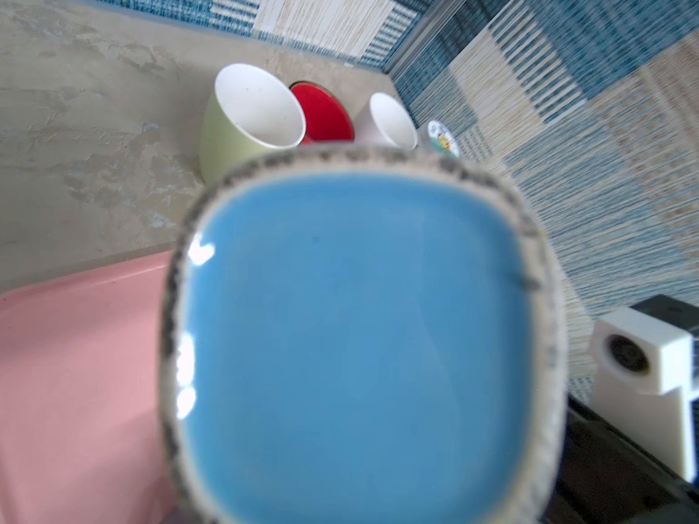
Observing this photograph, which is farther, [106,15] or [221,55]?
[221,55]

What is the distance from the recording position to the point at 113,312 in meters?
0.23

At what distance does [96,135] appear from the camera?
260 mm

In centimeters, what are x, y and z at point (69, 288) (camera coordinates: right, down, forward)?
(-20.8, 1.9, 21.3)

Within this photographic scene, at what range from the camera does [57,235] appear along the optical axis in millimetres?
221

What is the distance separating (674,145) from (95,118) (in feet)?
2.38

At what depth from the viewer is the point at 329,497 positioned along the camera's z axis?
0.07m

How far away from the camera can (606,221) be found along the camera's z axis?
52.9 cm

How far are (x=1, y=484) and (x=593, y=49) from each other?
2.585 feet

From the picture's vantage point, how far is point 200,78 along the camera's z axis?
0.35 metres

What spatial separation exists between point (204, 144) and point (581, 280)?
25.31 inches

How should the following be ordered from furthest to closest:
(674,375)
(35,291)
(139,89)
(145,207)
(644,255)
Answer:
(644,255) → (139,89) → (145,207) → (35,291) → (674,375)

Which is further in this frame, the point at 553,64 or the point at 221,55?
the point at 553,64

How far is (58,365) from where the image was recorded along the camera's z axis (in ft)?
0.65

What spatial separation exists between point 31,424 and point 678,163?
76.0 centimetres

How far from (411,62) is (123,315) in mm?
715

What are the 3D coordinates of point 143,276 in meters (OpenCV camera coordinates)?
(-0.174, 0.011, 0.245)

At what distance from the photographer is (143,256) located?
24.3 cm

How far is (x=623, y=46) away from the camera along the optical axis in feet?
1.52

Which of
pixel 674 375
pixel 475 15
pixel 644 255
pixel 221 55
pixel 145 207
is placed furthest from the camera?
pixel 475 15

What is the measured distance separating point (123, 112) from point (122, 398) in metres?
0.25

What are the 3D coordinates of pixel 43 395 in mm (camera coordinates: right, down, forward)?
(-200, 82, 188)

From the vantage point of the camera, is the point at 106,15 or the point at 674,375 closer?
the point at 674,375
